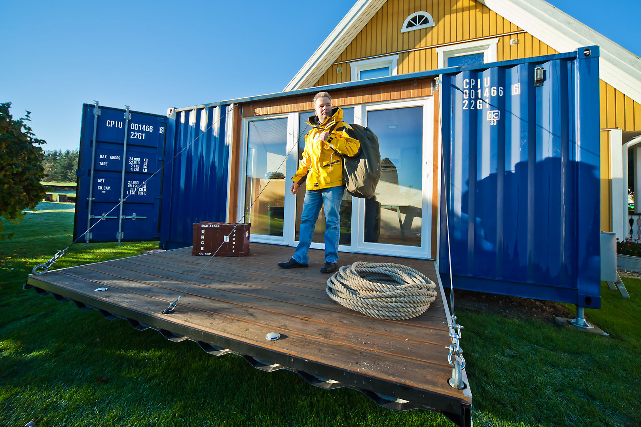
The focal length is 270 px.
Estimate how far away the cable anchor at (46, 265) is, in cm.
222.1
